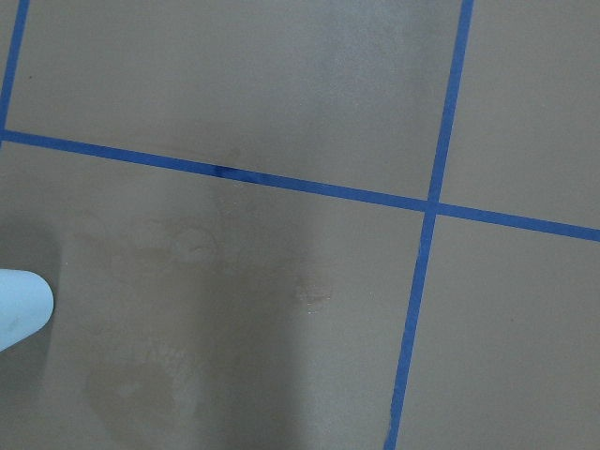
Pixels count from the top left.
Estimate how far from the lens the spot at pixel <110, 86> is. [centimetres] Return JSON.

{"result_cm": 39.5}

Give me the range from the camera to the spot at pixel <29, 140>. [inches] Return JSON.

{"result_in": 15.7}

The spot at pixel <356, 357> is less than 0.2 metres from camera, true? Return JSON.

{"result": false}

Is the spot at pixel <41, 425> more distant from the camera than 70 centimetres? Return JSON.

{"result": false}

